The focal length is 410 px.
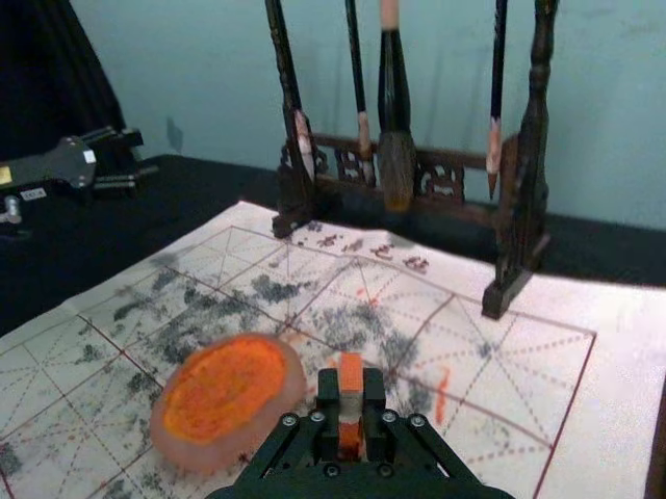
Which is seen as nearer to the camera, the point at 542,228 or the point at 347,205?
the point at 542,228

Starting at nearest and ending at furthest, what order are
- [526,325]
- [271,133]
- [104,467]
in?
[104,467] < [526,325] < [271,133]

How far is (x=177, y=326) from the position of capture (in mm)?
358

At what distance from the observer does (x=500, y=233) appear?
0.969 feet

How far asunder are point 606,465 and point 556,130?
0.951ft

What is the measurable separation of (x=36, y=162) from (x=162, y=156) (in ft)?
1.64

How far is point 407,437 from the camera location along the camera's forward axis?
12.5cm

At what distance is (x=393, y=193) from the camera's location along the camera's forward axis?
34.6 centimetres

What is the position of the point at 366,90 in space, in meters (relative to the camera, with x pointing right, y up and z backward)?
(0.044, 0.194, -0.498)

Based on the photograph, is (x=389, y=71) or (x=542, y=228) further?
(x=542, y=228)

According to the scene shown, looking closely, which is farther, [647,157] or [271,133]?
[271,133]

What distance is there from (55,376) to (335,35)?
45.7 centimetres

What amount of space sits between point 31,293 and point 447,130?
0.50 metres

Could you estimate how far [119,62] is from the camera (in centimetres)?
83.4

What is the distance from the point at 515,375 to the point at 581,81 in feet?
0.86

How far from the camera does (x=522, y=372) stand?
0.26 meters

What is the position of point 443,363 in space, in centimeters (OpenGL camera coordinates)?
(7.5, -7.6, -27.2)

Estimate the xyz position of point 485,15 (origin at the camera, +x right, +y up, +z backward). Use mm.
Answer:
(144, 218, -377)

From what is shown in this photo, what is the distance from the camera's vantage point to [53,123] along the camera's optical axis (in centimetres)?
89.9

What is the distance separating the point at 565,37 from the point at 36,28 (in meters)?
0.94

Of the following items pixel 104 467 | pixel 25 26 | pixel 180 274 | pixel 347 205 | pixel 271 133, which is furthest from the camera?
pixel 25 26

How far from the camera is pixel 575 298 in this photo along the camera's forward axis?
301 millimetres

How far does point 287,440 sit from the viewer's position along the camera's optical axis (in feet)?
0.41
